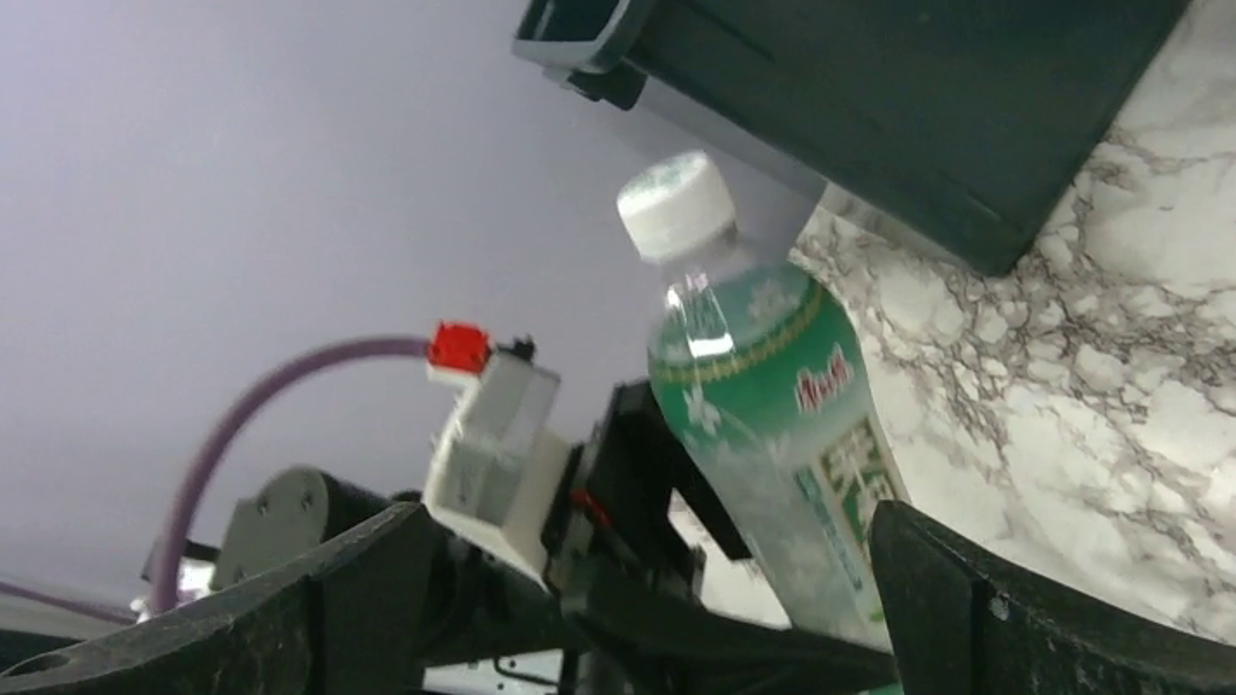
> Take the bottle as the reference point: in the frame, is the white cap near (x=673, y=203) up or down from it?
Up
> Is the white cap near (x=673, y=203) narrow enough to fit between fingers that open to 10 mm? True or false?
False
